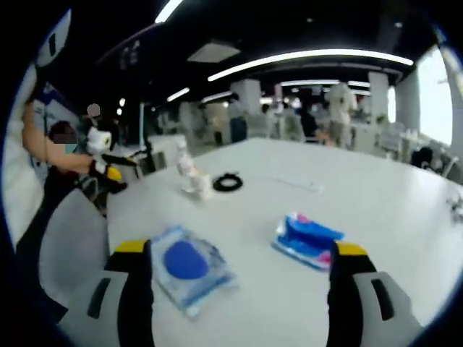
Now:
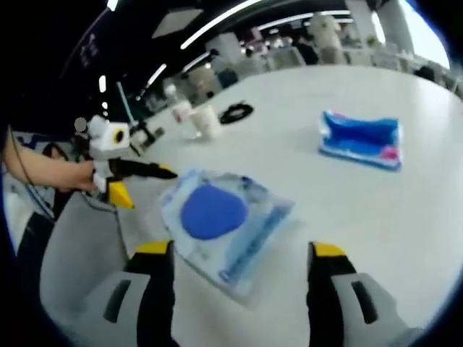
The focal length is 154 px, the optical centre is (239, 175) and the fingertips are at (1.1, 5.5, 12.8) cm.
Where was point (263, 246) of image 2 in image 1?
[211, 293]
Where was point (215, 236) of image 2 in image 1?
[184, 278]
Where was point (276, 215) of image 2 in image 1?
[224, 279]
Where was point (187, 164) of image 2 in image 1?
[177, 218]
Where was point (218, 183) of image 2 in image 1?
[195, 243]
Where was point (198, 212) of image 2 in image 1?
[177, 258]
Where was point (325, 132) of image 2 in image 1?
[281, 232]
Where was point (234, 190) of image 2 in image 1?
[204, 253]
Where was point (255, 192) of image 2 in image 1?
[216, 260]
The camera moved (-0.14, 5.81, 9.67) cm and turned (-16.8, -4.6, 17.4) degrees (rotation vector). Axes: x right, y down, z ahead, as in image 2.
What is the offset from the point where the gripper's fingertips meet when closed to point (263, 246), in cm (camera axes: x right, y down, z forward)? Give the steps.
Same point in image 1: (211, 293)
Lens distortion: too large to triangulate
Depth ≈ 14.2 cm
Right of the camera ≈ 2.4 cm
Down from the camera ≈ 7.2 cm
Offset = (right, down, depth) − fingertips = (2.4, 7.2, 14.2) − (1.1, 5.5, 12.8) = (1.3, 1.7, 1.4) cm
Between the fingers? maybe
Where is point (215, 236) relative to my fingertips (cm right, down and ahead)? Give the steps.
Same point in image 1: (184, 278)
Lens distortion: too large to triangulate
Depth ≈ 15.4 cm
Right of the camera ≈ -2.6 cm
Down from the camera ≈ 6.6 cm
Offset = (right, down, depth) − fingertips = (-2.6, 6.6, 15.4) − (1.1, 5.5, 12.8) = (-3.7, 1.1, 2.6) cm
Between the fingers? no
